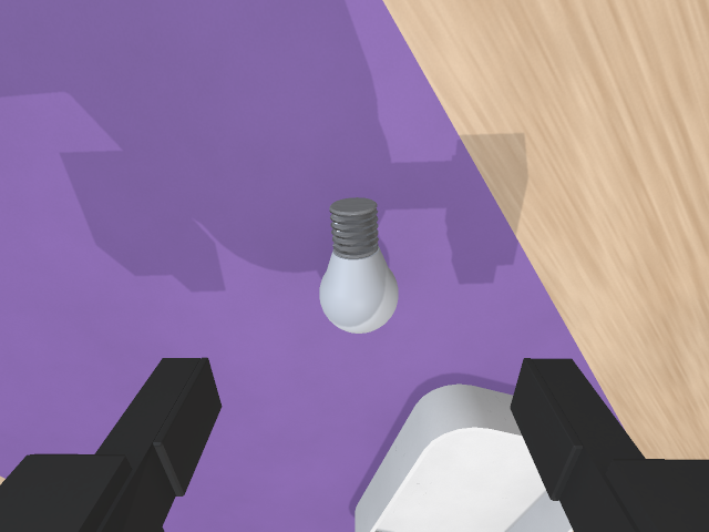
Checking: how far is the tray at pixel column 459, row 471 from my camera right now in centimeters? A rough figure will do. Format: JSON
Answer: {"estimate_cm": 21}
Checking: how far is the bulb at pixel column 357, row 270 from my camera right now in centimeters? A rough figure will do. Format: JSON
Answer: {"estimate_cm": 12}
Checking: how far is the spot at pixel column 319, row 387 from my camera right now in centimeters? A rough figure will do. Format: JSON
Answer: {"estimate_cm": 18}
Checking: how far is the spot at pixel column 682, row 88 from my camera right now in centimeters? A rough figure will do. Format: JSON
Answer: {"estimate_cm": 12}
Checking: how far is the spot at pixel column 705, row 331 from my camera right now in centimeters? A rough figure will do. Format: JSON
Answer: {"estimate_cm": 17}
Checking: how far is the spot at pixel column 525, row 492 from my camera right now in centimeters? A rough figure will do. Format: JSON
Answer: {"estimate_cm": 23}
Estimate how far the bulb at pixel column 357, row 270 lies from the tray at pixel column 459, row 471 in the physical scene. Report lengths in centimeters. A rough figure will do. Format: JSON
Answer: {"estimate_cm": 17}
